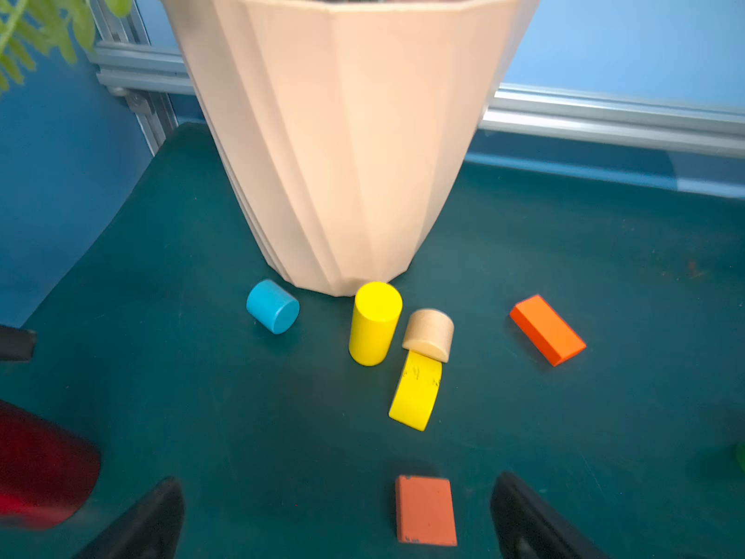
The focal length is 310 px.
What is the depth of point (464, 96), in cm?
14.2
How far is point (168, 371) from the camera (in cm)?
22.6
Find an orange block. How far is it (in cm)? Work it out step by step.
Location: (554, 338)
Edges: (532, 342), (560, 317)
Apparent span = √((560 − 532)² + (342 − 317)²) = 38 px
True span ≈ 2.7 cm
Depth = focal length × true span / apparent span = 310 × 2.7 / 38 = 22.0 cm
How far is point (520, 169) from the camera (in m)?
0.366
